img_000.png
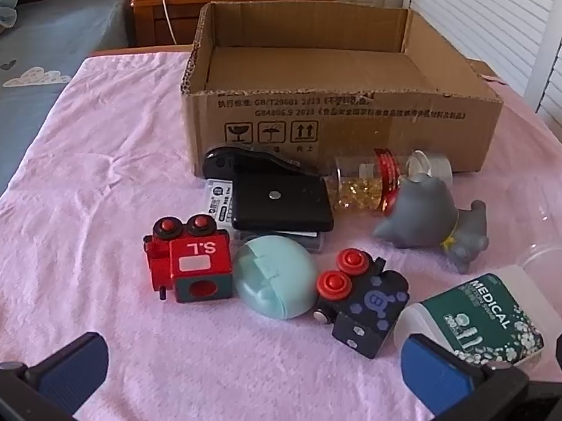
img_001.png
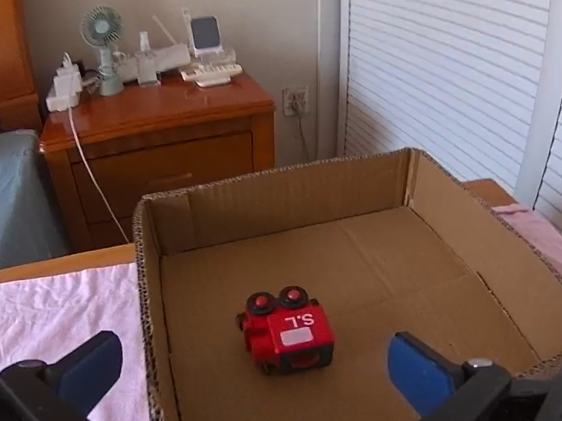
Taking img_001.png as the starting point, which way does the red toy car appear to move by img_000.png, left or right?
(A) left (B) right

(A) left

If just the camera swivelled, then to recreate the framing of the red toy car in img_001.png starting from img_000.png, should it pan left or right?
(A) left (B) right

(A) left

